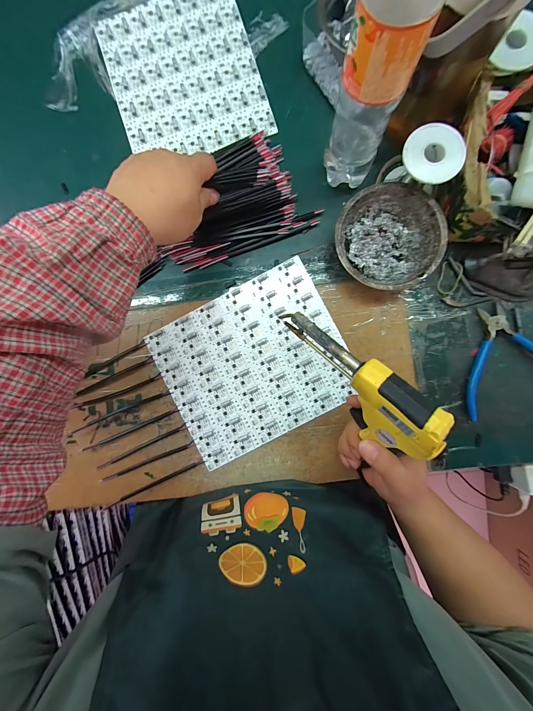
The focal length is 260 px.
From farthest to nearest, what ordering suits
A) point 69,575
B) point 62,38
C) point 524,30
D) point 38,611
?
point 69,575
point 62,38
point 524,30
point 38,611

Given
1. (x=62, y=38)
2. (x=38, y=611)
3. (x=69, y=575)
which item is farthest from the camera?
(x=69, y=575)

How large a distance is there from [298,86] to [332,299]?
29.8 cm

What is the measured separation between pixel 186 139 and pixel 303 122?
163 mm

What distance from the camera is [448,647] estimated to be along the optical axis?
20.0cm

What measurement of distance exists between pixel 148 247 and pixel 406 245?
315mm

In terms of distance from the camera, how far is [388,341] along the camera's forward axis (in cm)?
34.6

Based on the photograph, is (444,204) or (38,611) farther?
(444,204)

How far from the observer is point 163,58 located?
366 millimetres

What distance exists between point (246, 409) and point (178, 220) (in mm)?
233

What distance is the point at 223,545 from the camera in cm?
26.5

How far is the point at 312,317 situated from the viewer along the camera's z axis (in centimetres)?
34.8

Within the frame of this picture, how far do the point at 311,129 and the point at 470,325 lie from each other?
34.0 centimetres

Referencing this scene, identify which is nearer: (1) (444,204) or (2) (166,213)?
(2) (166,213)

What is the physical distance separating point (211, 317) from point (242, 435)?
16.5cm

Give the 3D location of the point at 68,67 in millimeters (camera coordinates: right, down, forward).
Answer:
(-280, -409, 370)

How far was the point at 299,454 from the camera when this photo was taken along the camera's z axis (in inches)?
13.68

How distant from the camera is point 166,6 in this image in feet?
1.199

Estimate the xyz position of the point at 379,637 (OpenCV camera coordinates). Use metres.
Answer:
(0.085, 0.212, 0.197)

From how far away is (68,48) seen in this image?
363 mm

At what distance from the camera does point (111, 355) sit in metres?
0.362

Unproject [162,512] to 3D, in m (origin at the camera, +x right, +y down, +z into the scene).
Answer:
(-0.132, 0.201, 0.333)
